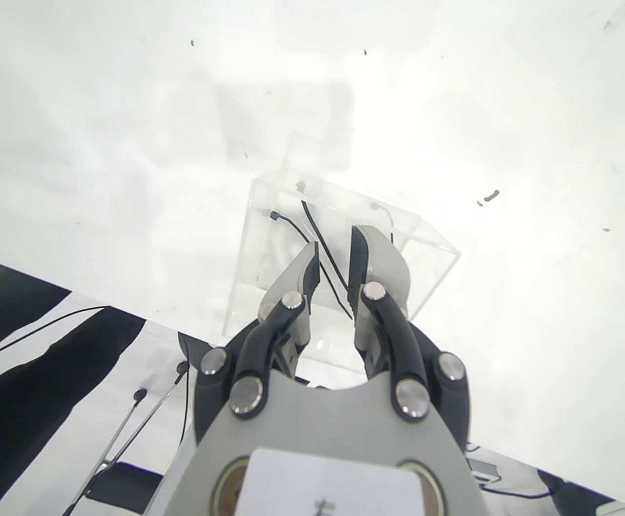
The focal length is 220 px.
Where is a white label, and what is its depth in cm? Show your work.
Pixel: (283, 483)
Edge pixels: (243, 482), (420, 482)
Size in pixels = 420 - 243 = 177 px
True size ≈ 3.7 cm
Depth = focal length * true size / size in pixels = 220 * 3.7 / 177 = 4.6 cm
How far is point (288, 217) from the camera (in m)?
0.133
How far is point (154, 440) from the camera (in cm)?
140.2
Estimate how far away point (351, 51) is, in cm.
9.8
